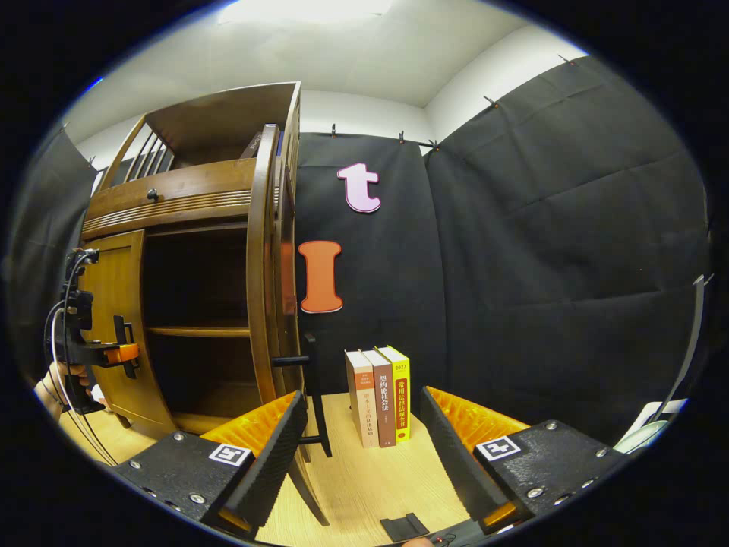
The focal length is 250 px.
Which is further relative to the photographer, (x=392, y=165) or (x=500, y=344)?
(x=392, y=165)

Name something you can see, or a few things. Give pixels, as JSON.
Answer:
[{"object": "light wooden table", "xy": [364, 494]}]

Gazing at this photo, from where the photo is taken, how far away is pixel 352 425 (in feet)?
1.934

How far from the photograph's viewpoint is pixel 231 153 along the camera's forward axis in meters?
0.781

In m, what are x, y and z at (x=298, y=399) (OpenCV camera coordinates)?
(-0.040, 0.089, 0.128)

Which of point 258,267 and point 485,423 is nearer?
point 485,423

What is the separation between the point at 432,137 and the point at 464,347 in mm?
2200

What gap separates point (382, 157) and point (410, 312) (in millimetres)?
875

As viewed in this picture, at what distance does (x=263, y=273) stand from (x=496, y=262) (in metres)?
0.875

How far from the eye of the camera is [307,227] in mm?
941

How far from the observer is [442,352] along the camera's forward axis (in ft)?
3.226

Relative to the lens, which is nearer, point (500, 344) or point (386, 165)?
point (500, 344)

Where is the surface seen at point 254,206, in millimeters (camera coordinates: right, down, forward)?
(-69, -49, 137)

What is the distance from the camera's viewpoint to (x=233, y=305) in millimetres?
736

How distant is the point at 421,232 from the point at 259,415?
3.464 feet

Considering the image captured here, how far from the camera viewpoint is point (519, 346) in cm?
67.0

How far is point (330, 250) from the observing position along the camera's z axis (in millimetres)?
947

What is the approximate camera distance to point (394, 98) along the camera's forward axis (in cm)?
200.7
